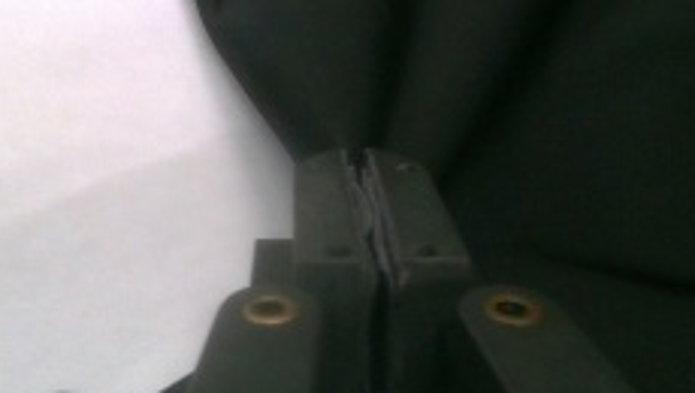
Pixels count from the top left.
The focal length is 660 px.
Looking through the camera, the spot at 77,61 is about 138 millimetres away.
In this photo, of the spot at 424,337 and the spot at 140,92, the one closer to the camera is the spot at 424,337.
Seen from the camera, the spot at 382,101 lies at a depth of 150 millimetres.
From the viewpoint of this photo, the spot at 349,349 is 85 millimetres away.
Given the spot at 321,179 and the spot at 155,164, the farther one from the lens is the spot at 155,164.
